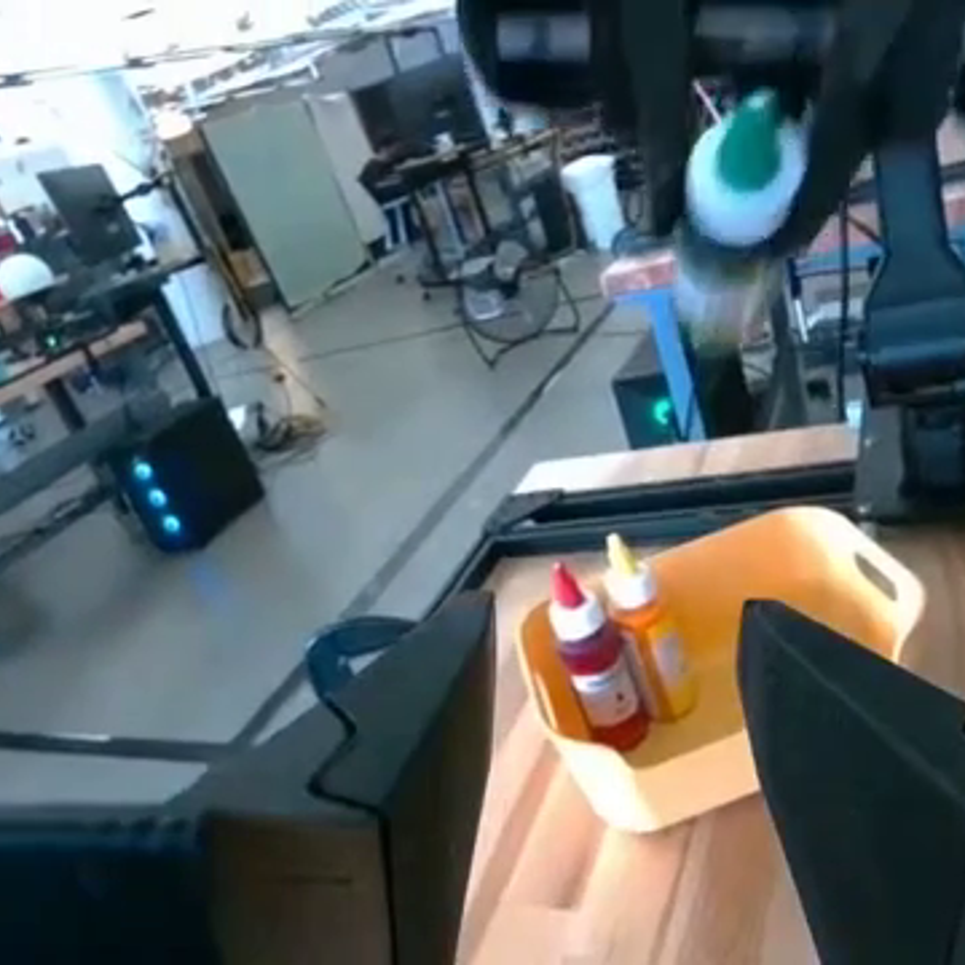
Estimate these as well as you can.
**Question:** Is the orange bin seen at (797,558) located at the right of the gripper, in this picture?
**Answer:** yes

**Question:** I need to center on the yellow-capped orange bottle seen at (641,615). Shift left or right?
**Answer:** right

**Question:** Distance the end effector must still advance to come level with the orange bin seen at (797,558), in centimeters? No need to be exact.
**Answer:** 39 centimeters

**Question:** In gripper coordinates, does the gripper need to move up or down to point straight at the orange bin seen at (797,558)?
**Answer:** down

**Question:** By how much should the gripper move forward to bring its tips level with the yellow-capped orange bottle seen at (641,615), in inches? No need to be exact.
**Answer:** 13 inches

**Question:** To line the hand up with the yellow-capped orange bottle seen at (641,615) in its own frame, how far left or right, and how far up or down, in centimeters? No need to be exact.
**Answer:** right: 4 centimeters / down: 18 centimeters

